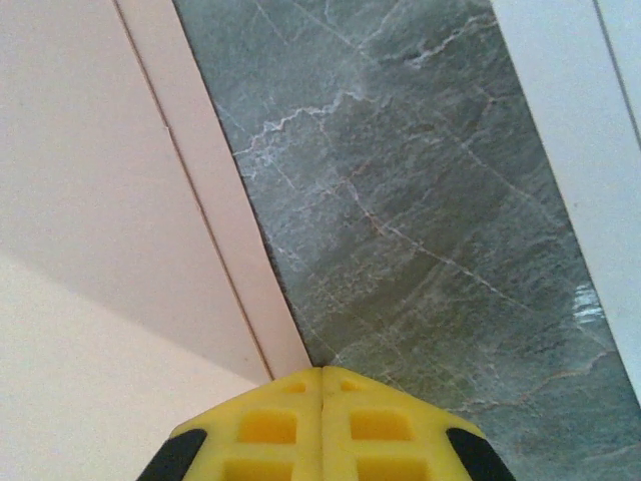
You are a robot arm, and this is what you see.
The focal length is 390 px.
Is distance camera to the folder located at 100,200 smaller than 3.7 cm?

No.

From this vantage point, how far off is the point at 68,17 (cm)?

7.6 cm.

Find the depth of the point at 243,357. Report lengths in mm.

94 mm.

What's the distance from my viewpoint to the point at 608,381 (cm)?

7.2 cm.

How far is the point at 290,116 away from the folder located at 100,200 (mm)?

50 mm.

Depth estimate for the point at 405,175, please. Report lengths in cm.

7.0 cm.

